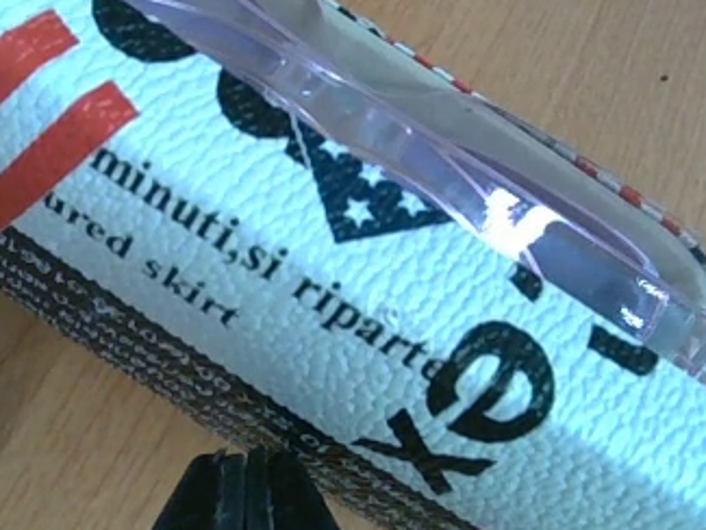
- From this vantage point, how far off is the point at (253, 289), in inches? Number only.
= 2.7
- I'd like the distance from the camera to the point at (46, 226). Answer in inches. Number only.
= 2.8
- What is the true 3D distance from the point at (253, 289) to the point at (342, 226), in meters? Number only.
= 0.009
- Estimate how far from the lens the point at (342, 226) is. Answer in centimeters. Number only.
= 7.0
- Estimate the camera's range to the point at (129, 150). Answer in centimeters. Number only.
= 6.5
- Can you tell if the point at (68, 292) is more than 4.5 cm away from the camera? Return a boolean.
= True
